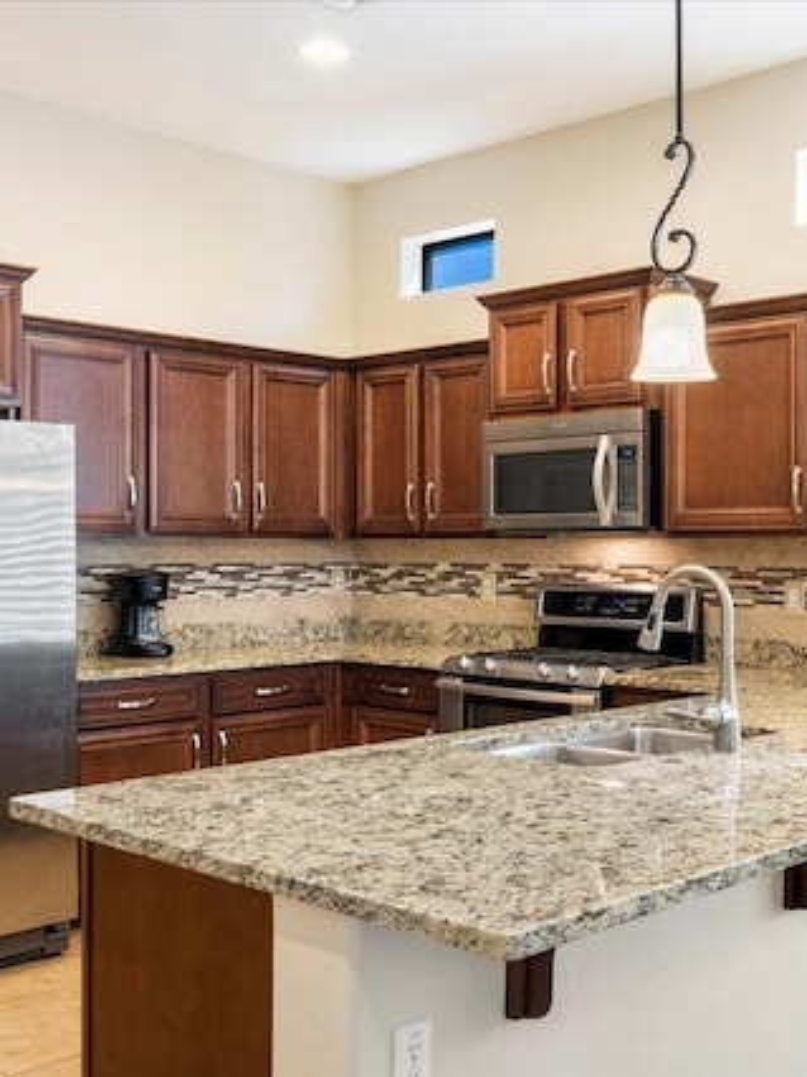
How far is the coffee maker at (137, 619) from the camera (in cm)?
516.4
